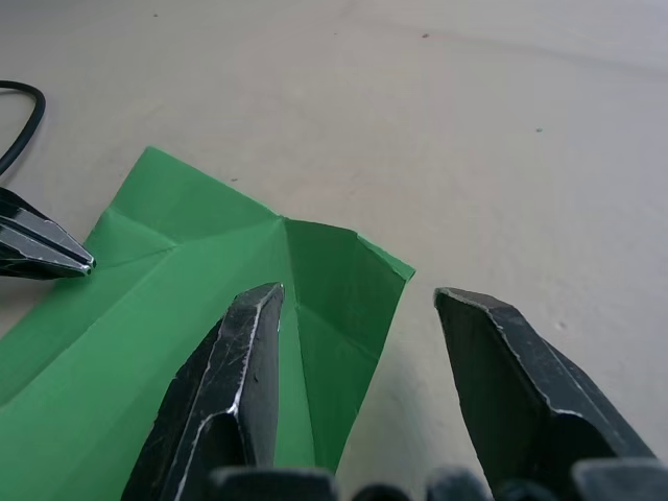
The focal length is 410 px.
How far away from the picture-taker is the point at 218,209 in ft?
0.55

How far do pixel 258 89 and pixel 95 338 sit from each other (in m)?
0.14

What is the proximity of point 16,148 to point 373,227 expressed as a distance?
226mm

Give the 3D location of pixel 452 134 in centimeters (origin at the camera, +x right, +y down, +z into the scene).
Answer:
(4.6, -4.4, 15.9)

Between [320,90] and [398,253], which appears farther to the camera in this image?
[320,90]

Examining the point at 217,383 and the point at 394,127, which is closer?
the point at 217,383

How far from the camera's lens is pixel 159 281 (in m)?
0.15

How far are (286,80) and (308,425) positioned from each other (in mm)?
165

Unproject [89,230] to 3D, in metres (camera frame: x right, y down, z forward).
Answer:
(-0.111, -0.008, 0.183)

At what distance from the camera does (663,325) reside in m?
0.10

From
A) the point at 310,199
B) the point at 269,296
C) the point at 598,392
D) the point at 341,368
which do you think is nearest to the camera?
the point at 598,392

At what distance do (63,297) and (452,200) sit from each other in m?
0.16

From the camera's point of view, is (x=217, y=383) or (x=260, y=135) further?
(x=260, y=135)

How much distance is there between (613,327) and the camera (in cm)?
10.4

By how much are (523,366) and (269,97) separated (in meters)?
0.18

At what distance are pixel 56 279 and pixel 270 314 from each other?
0.14 m

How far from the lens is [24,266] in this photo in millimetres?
151

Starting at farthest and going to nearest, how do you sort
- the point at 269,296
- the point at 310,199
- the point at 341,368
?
the point at 310,199
the point at 341,368
the point at 269,296

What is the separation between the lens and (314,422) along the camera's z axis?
0.366 feet

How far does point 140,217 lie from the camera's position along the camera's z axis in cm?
17.7

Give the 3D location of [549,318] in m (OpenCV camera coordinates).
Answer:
(0.058, 0.019, 0.110)

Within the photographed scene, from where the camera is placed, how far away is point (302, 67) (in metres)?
0.21

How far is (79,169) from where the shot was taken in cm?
21.3
